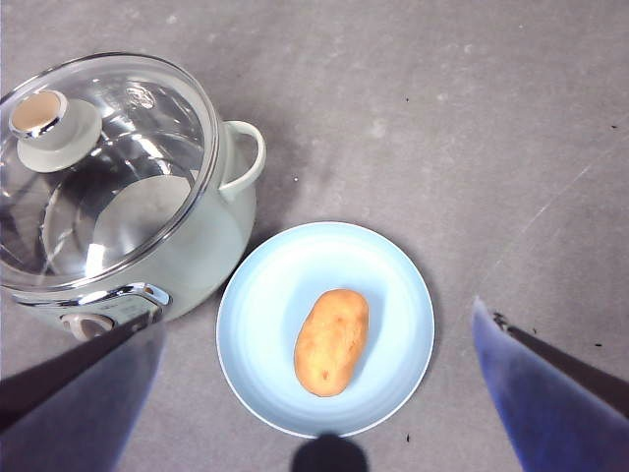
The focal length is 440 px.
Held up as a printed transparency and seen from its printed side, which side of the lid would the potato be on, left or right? right
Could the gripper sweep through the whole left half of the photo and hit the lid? yes
